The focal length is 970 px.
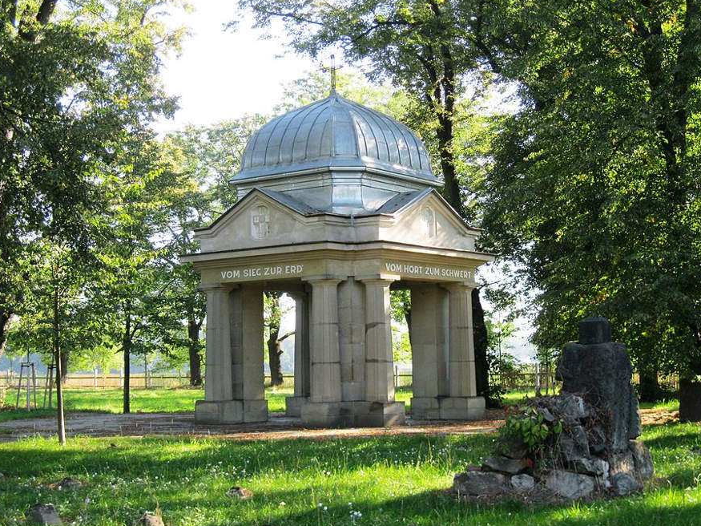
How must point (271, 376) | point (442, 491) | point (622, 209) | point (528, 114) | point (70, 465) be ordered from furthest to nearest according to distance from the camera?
1. point (271, 376)
2. point (528, 114)
3. point (622, 209)
4. point (70, 465)
5. point (442, 491)

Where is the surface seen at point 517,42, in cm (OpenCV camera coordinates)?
(516, -681, 2984)

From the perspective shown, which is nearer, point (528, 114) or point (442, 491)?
point (442, 491)

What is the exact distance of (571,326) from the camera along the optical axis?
2226 cm

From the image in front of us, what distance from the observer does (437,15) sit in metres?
29.9

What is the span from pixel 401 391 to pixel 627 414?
33.8 metres

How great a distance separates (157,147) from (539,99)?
20054 millimetres

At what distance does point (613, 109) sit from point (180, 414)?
15.5 meters

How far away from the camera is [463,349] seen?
25068mm

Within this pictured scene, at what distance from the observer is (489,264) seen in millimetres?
35149

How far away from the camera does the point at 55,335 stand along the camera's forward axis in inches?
685

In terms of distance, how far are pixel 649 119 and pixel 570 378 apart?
10132mm

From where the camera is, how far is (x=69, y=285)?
17.0 metres

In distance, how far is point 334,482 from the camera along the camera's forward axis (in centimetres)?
1238

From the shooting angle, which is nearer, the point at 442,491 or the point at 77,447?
the point at 442,491

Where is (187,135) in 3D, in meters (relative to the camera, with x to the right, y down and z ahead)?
(-9.41, -7.36, 55.80)

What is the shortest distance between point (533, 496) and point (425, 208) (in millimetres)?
14142

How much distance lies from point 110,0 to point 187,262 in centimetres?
1285

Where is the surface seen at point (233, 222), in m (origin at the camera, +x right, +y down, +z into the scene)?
(-2.93, -1.01, 24.25)

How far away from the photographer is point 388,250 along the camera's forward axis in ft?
74.4

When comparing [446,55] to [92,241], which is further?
[446,55]

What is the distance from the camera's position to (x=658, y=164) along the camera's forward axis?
70.0 feet

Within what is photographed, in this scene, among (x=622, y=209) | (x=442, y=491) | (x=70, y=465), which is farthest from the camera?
(x=622, y=209)
